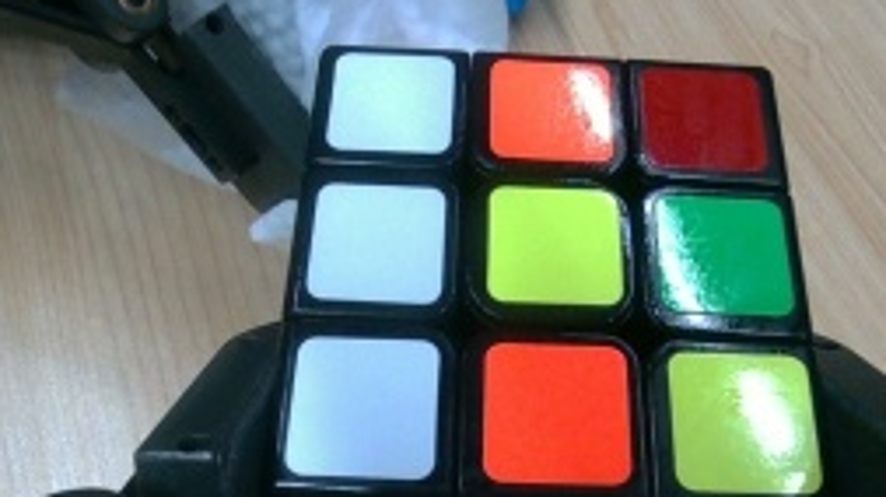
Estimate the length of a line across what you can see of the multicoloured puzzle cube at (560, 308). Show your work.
Real span ≈ 5.0 cm
Opposite edges: (285, 308), (803, 308)
Span in pixels = 803 − 285 = 518 px
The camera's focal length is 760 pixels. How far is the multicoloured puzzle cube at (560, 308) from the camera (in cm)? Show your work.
Depth = focal length × real span ÷ span in pixels = 760 × 5.0 ÷ 518 = 7.3 cm
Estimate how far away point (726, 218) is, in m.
0.077
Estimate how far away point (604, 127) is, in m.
0.081
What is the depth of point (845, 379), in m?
0.074
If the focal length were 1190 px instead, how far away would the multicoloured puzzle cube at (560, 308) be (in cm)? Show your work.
Depth = focal length × real span ÷ span in pixels = 1190 × 5.0 ÷ 518 = 11.5 cm
